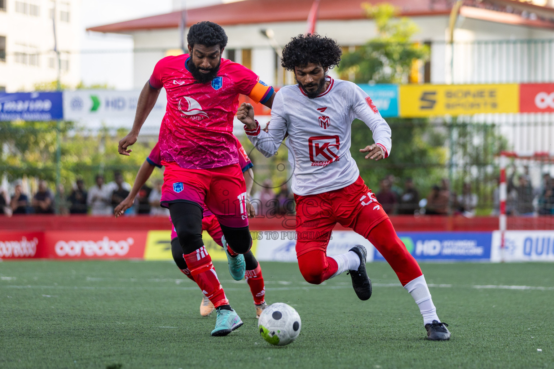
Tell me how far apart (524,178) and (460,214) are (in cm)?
161

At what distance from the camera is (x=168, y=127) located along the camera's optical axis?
4.84 m

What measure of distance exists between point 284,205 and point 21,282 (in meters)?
6.16

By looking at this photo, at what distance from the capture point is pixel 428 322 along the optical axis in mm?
4328

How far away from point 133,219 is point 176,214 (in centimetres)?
1022

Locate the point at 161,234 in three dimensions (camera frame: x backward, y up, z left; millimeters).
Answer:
(-13117, -1064, 2488)

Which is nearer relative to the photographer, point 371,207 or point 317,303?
point 371,207

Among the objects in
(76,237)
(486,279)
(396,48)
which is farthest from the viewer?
(396,48)

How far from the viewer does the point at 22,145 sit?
16438 millimetres

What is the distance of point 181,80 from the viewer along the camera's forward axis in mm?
4777

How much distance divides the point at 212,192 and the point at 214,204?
0.34 feet

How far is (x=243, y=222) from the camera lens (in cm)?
485

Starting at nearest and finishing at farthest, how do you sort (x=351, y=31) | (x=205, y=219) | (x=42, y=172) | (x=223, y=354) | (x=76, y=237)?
(x=223, y=354) → (x=205, y=219) → (x=76, y=237) → (x=42, y=172) → (x=351, y=31)

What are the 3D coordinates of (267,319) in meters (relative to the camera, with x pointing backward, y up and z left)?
(-4.04, -0.89, 0.06)

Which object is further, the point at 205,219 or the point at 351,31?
the point at 351,31

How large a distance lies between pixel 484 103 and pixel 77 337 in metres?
10.7

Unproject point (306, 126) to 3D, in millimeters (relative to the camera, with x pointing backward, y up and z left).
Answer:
(-4539, 433, -221)

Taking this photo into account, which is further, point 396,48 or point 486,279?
point 396,48

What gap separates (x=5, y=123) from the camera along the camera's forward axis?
17078 millimetres

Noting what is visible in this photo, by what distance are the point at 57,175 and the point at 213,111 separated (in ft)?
36.1

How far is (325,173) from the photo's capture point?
14.9 ft

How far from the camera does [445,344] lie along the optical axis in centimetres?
407

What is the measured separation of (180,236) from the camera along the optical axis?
4480mm
